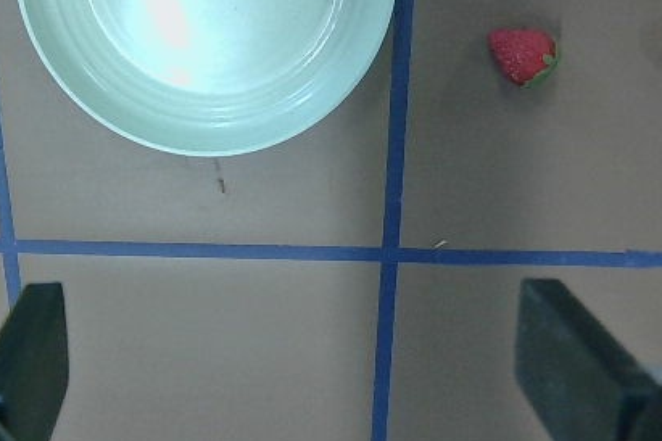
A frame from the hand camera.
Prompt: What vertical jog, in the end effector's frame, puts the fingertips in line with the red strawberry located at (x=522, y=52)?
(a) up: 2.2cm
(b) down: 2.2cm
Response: a

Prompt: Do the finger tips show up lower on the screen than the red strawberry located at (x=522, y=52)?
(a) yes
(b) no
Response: a

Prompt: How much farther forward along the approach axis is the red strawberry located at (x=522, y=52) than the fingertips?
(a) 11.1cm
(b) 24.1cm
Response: b

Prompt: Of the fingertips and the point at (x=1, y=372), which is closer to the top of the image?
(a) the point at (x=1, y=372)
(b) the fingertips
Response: b

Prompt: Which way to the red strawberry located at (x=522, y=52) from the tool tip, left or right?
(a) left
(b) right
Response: b

